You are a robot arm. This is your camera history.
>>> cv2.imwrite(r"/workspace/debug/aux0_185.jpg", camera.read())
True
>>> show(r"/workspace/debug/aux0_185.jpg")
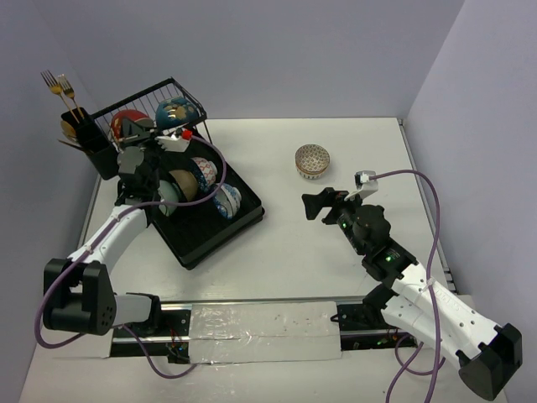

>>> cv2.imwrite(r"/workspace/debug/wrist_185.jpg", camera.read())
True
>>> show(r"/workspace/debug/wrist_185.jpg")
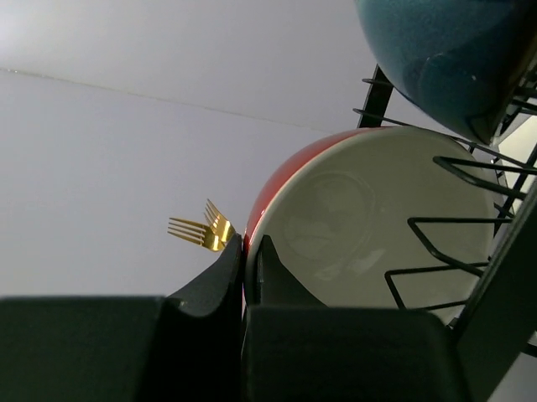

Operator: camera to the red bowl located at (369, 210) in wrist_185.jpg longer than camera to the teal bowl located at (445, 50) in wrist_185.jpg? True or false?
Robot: true
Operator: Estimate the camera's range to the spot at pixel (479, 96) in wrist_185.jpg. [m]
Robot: Roughly 0.080 metres.
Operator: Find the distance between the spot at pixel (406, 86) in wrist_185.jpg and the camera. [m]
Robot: Estimated at 0.096 metres.
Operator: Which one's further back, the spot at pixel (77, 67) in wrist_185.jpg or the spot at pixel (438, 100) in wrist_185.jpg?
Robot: The spot at pixel (77, 67) in wrist_185.jpg is the farther one.
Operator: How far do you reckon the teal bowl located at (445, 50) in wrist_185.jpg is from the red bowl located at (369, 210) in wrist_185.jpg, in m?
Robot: Estimated: 0.098 metres.
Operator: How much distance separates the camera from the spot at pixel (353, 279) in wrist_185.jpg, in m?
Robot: The spot at pixel (353, 279) in wrist_185.jpg sits about 0.175 metres away.
